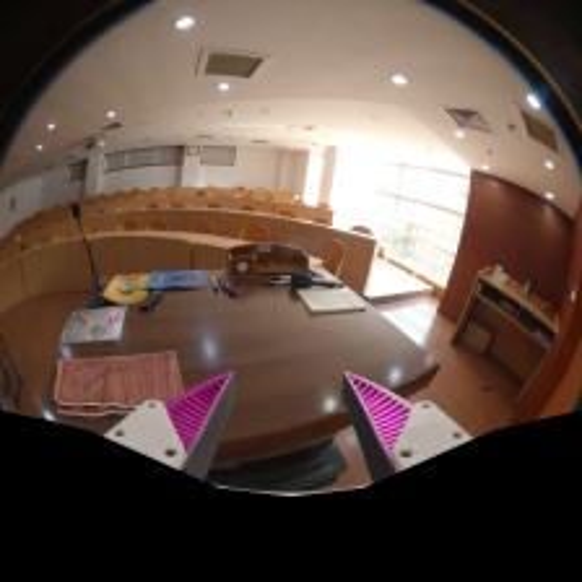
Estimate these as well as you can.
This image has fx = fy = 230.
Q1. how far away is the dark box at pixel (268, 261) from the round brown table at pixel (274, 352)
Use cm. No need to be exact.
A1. 63

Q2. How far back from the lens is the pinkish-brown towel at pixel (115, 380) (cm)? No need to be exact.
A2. 38

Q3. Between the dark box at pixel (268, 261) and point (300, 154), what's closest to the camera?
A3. dark box at pixel (268, 261)

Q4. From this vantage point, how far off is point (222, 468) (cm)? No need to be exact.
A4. 91

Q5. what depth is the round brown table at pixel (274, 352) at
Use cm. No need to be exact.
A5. 63

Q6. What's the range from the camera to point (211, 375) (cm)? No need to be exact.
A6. 51

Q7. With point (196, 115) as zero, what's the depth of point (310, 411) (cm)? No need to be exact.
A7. -211

